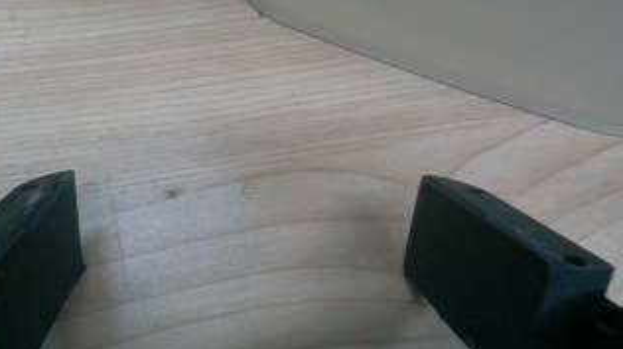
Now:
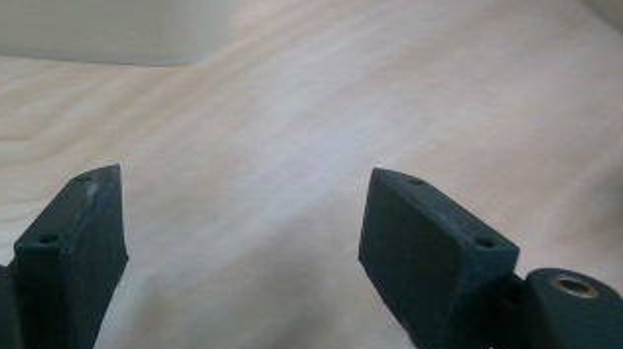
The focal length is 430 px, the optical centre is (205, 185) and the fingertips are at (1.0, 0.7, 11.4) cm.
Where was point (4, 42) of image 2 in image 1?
[396, 48]
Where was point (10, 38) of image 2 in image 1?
[408, 46]
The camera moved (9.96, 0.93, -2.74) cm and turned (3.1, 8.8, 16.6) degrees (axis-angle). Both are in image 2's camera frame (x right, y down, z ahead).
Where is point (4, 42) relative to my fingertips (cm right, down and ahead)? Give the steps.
Match in image 1: (396, 48)
Lens distortion: small
Corrected for the turn = (396, 48) rotated by (-3.1, -8.8, -16.6) degrees = (280, 42)
Parallax in x = 280 - 4 = 276 px
Pixels from centre = 280 - 205 = 75 px
Depth = (focal length * move right - pixels from centre * move ahead) / parallax = (430 * 9.96 - 75 * (-2.74)) / 276 = (4282.8 - (-205.5)) / 276 = 4488.3 / 276 = 16.3 cm
Right of the camera = (x - centre x) * depth / focal length = (4 - 205) * 16.3 / 430 = -7.6 cm
Down from the camera = (y - centre y) * depth / focal length = (42 - 185) * 16.3 / 430 = -5.4 cm
Offset = (right, down, depth) - fingertips = (-7.6, -5.4, 16.3) - (1.0, 0.7, 11.4) = (-8.6, -6.1, 4.9) cm
Between the fingers? no
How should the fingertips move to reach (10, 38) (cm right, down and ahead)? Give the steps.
Match in image 1: (408, 46)
Lens distortion: small
Corrected for the turn = (408, 46) rotated by (-3.1, -8.8, -16.6) degrees = (290, 38)
Parallax in x = 290 - 10 = 280 px
Pixels from centre = 290 - 205 = 85 px
Depth = (focal length * move right - pixels from centre * move ahead) / parallax = (430 * 9.96 - 85 * (-2.74)) / 280 = (4282.8 - (-232.9)) / 280 = 4515.7 / 280 = 16.1 cm
Right of the camera = (x - centre x) * depth / focal length = (10 - 205) * 16.1 / 430 = -7.3 cm
Down from the camera = (y - centre y) * depth / focal length = (38 - 185) * 16.1 / 430 = -5.5 cm
Offset = (right, down, depth) - fingertips = (-7.3, -5.5, 16.1) - (1.0, 0.7, 11.4) = (-8.3, -6.2, 4.7) cm
Between the fingers? no
